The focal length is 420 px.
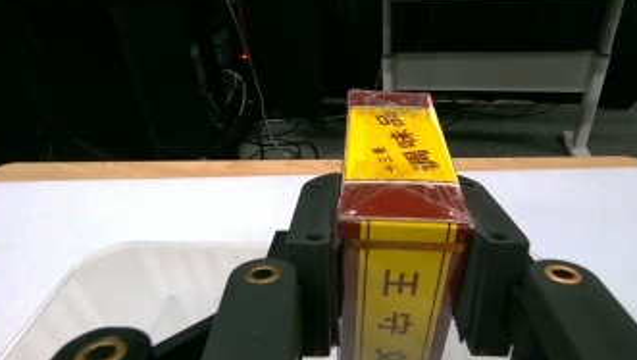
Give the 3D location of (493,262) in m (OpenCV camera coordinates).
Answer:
(0.032, 0.015, 0.072)

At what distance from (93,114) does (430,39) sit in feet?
4.194

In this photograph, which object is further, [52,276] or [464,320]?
[52,276]

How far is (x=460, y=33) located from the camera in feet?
5.441

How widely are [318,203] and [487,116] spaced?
6.807 feet

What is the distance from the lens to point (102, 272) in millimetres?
228

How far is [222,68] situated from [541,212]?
1.700 m

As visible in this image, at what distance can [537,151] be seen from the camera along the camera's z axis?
1.684m

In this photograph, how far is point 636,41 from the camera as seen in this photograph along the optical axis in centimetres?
174.4

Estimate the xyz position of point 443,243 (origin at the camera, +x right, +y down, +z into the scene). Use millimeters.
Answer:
(24, 12, 78)

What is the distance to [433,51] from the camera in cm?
168.9

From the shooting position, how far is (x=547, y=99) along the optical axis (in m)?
1.893

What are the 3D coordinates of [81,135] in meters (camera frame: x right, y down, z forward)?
(-0.772, -0.144, 1.434)

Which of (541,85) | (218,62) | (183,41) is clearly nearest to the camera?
(183,41)

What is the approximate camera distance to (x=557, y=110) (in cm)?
193.2

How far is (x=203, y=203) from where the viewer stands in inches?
16.54

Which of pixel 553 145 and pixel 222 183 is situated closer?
pixel 222 183

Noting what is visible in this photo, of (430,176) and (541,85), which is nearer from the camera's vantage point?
(430,176)

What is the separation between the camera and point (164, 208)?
0.420 m

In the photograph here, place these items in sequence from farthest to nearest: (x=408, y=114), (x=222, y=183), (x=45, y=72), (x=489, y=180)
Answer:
(x=45, y=72), (x=222, y=183), (x=489, y=180), (x=408, y=114)

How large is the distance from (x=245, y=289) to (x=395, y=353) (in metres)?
0.045

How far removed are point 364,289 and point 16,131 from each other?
4.849 ft

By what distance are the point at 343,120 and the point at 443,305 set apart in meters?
1.953
